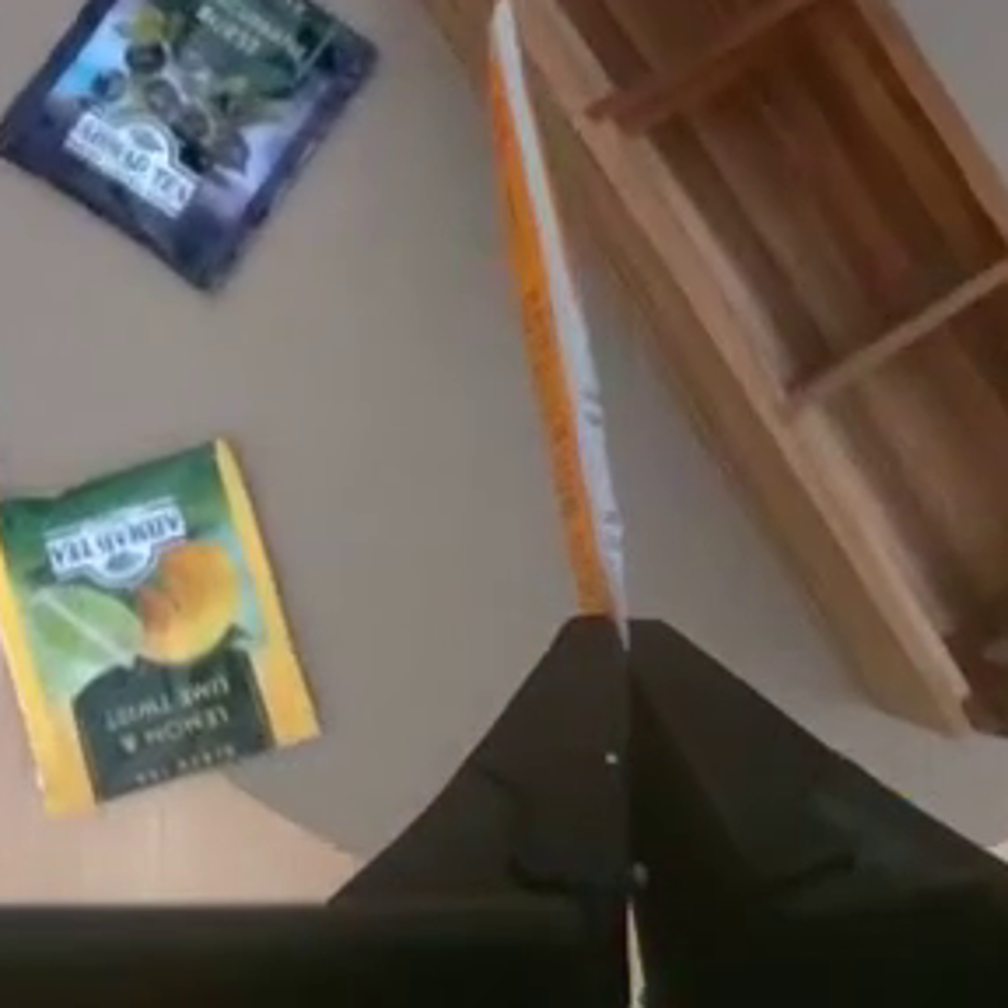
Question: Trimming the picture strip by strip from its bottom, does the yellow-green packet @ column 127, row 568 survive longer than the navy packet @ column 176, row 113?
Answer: No

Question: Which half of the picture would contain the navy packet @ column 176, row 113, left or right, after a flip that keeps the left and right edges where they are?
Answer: Left

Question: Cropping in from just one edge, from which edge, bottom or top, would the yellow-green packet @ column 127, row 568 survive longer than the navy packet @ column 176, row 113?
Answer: Top

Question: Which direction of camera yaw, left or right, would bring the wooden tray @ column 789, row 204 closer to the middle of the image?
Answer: Right

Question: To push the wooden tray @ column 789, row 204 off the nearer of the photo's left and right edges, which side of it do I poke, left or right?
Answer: Left

